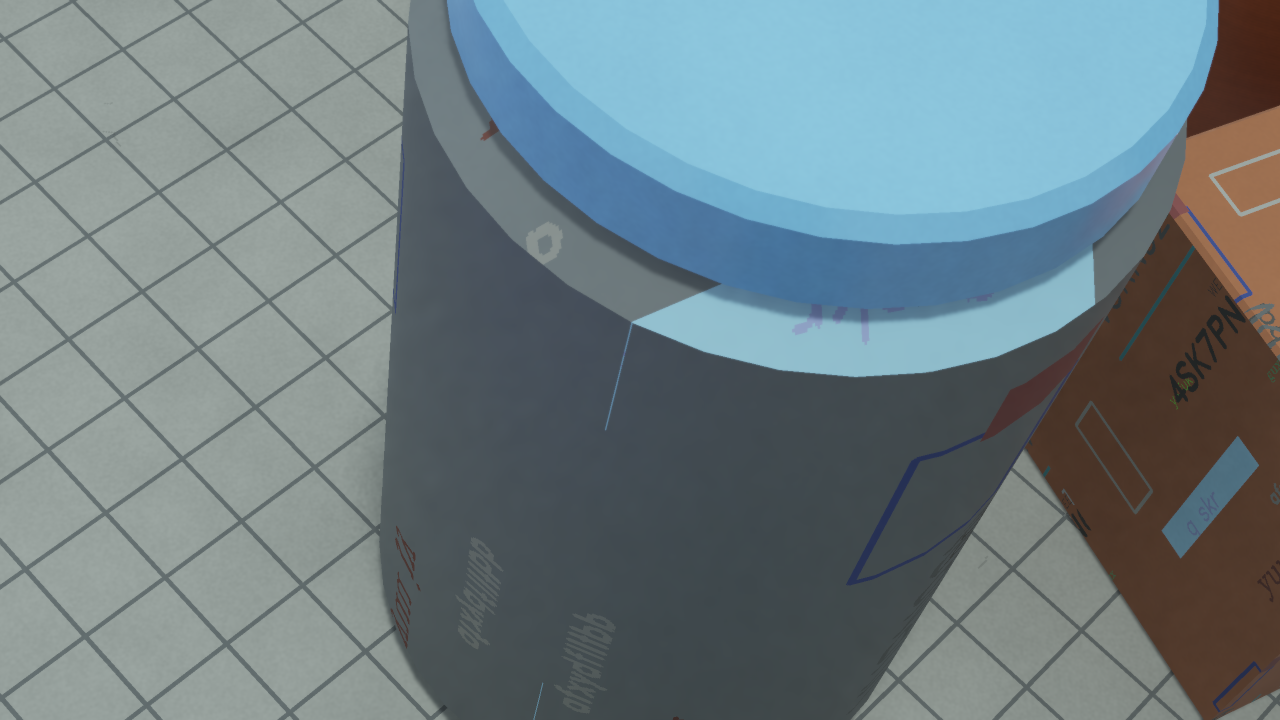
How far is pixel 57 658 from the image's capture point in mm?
304

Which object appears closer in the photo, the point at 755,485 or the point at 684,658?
the point at 755,485

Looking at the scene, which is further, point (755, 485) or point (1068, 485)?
point (1068, 485)

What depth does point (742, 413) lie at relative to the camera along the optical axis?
201 millimetres

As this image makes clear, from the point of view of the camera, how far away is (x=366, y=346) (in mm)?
343

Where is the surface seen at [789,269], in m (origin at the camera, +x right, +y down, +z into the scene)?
(0.014, -0.009, 0.185)

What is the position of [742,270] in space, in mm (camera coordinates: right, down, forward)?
(10, -9, 186)

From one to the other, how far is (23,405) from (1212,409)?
7.70 inches

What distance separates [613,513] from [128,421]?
13.3 centimetres

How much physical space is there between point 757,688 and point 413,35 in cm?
10.6

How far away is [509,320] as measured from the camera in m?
0.21

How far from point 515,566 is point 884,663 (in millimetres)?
70

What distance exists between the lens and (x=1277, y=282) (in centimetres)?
28.5

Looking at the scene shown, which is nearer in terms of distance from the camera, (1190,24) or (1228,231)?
(1190,24)

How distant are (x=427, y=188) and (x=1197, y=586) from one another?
164 millimetres

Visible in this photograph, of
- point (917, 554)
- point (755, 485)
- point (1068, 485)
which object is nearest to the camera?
point (755, 485)

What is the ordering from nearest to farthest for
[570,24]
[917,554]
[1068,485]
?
[570,24], [917,554], [1068,485]

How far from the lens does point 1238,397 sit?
0.949 ft

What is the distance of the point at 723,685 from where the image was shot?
10.28 inches

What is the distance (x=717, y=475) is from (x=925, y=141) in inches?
1.86

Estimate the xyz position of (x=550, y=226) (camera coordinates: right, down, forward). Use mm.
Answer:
(-9, -14, 195)

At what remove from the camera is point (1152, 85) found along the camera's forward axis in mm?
193

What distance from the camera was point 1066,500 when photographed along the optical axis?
343mm
